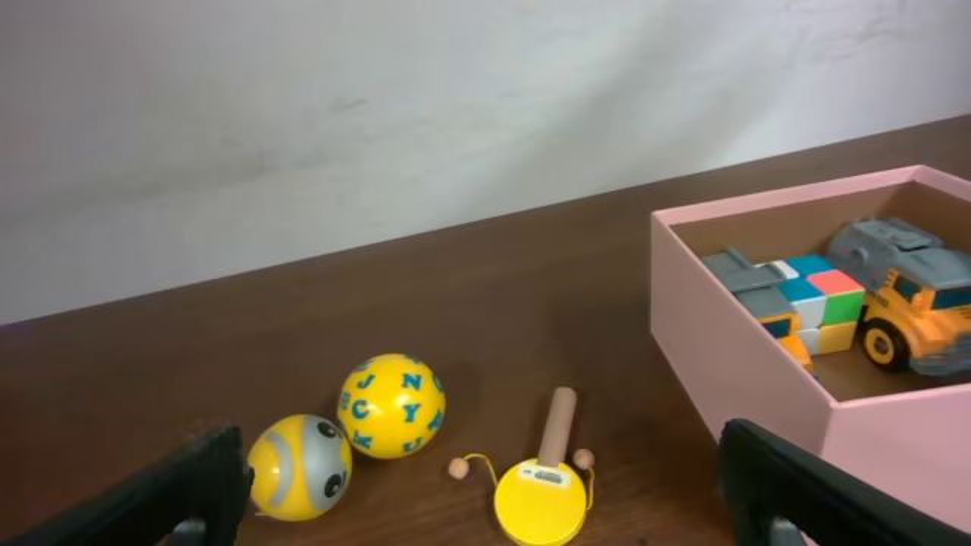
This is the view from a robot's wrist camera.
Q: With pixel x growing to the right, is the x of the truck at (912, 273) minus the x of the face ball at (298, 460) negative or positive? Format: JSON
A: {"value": "positive"}
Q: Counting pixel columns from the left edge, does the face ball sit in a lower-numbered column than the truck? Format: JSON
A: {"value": "yes"}
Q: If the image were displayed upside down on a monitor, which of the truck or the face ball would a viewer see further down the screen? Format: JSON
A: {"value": "the truck"}
